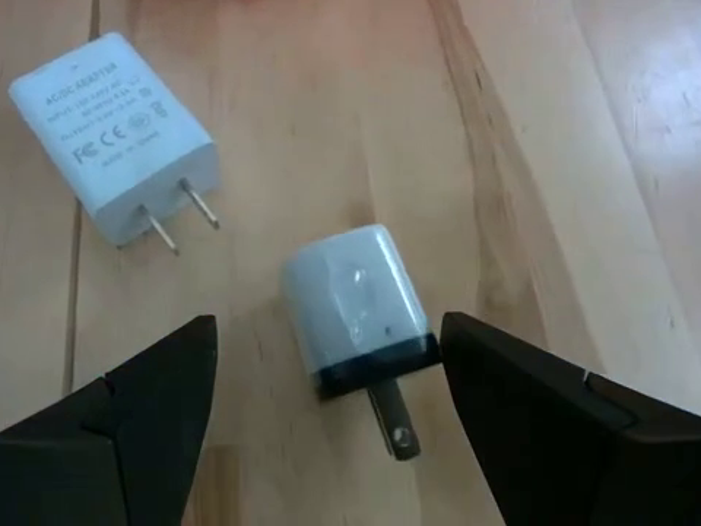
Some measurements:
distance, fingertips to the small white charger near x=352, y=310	8 millimeters.
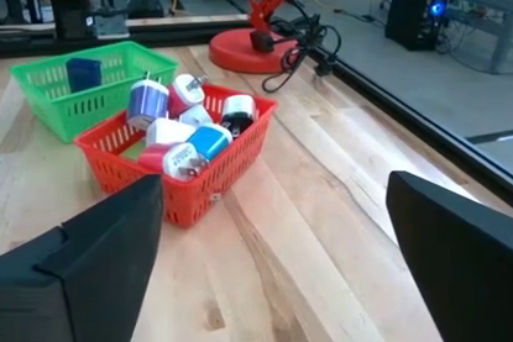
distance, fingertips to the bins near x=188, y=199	187 millimeters.
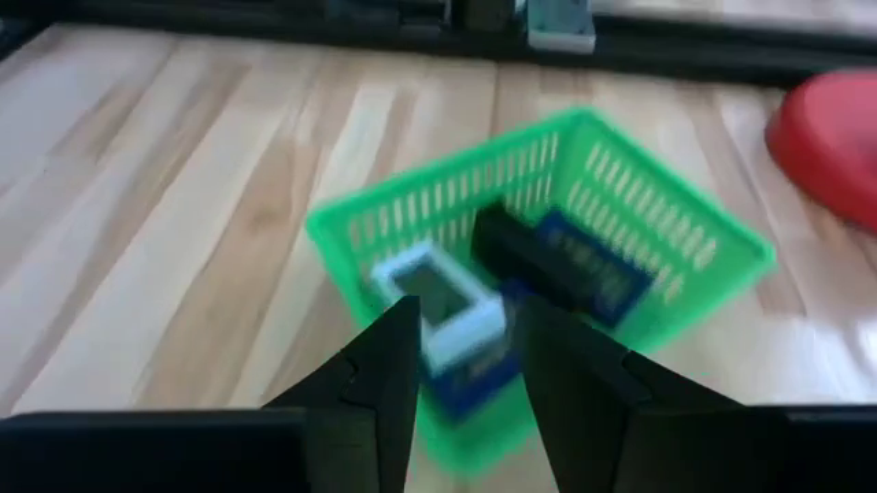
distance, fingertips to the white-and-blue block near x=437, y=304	76 millimeters.
